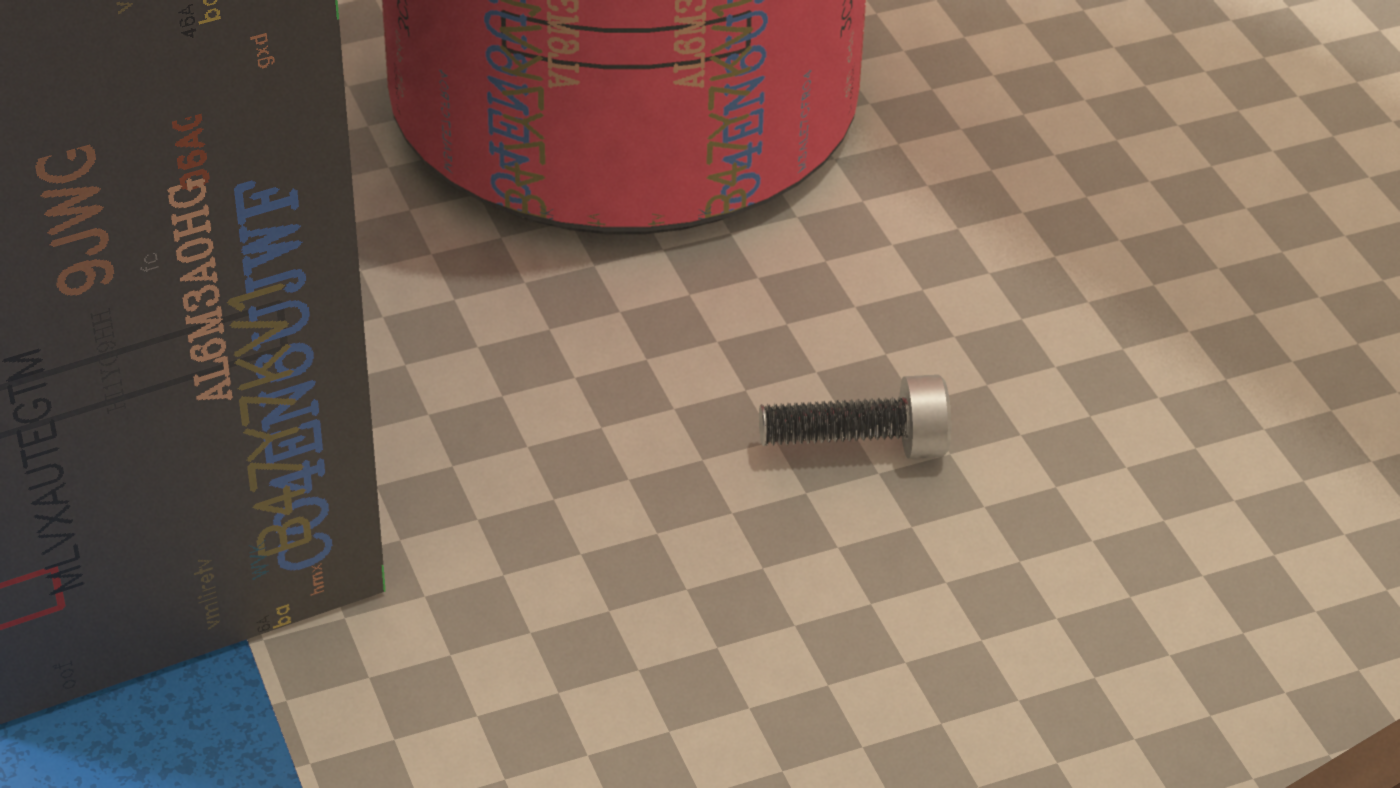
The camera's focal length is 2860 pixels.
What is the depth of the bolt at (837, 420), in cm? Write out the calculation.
Real span ≈ 2.6 cm
Opposite edges: (759, 425), (950, 415)
Span in pixels = √((950 − 759)² + (425 − 415)²) = 191 px
Distance = focal length × real span ÷ span in pixels = 2860 × 2.6 ÷ 191 = 38.9 cm
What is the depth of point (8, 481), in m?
0.33
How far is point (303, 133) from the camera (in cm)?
32.0
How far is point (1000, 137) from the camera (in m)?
0.45
